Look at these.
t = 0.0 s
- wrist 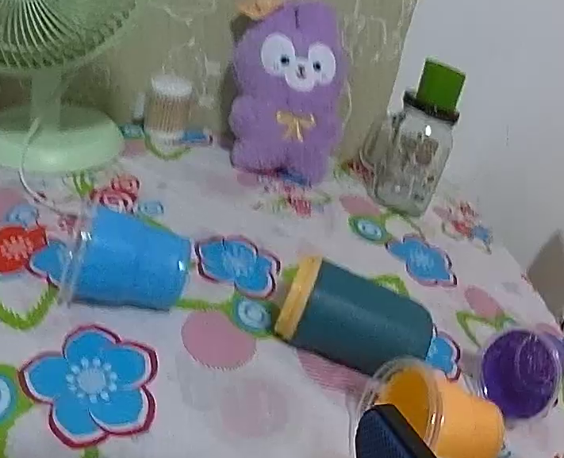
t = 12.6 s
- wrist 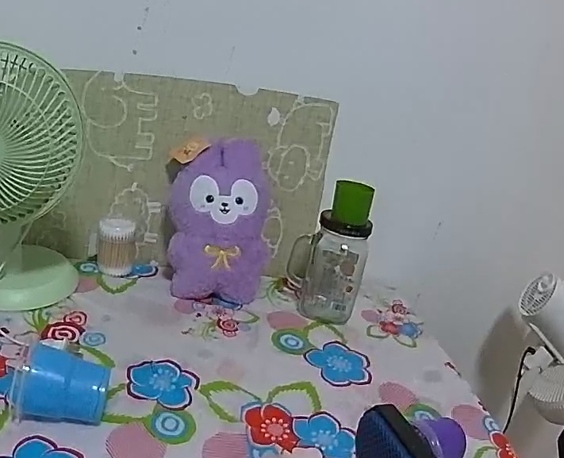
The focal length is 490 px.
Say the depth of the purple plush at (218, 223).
635 mm.

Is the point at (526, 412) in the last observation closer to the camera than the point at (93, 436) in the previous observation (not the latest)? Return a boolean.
False

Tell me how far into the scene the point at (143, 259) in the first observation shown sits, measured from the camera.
308 mm.

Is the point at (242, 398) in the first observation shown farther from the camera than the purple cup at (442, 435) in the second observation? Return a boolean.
False

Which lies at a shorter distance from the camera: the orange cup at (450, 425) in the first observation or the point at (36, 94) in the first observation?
The orange cup at (450, 425) in the first observation.

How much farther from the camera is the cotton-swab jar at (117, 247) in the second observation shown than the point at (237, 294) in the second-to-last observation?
282 mm.

